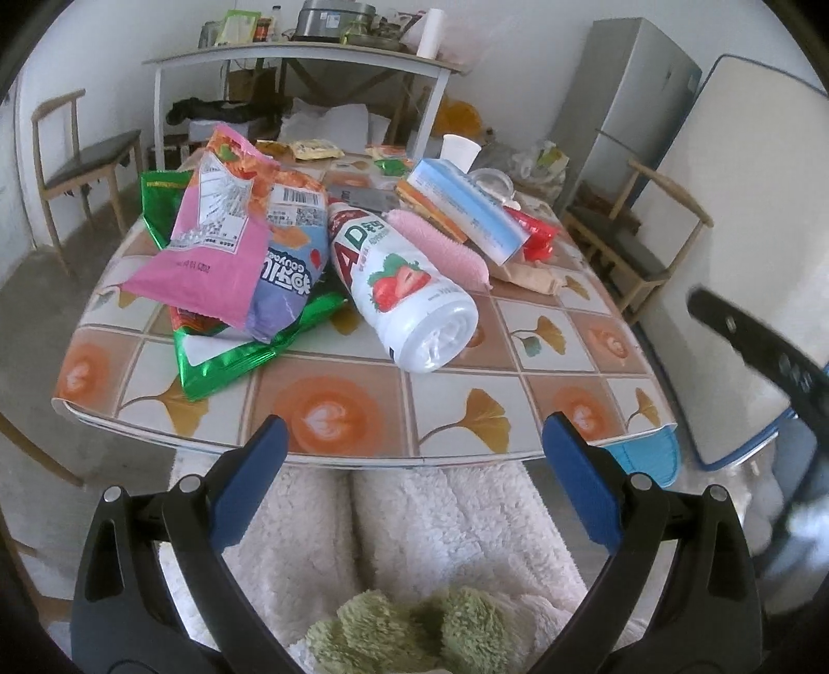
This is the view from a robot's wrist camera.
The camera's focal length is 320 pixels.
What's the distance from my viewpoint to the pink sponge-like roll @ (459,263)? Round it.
Its depth is about 26 cm.

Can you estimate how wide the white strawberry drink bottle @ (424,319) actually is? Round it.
6 cm wide.

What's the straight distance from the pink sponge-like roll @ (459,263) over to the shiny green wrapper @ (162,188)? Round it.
approx 27 cm

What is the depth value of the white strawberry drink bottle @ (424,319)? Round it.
Around 18 cm.

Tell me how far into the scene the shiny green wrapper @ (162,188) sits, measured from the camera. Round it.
Roughly 19 cm.

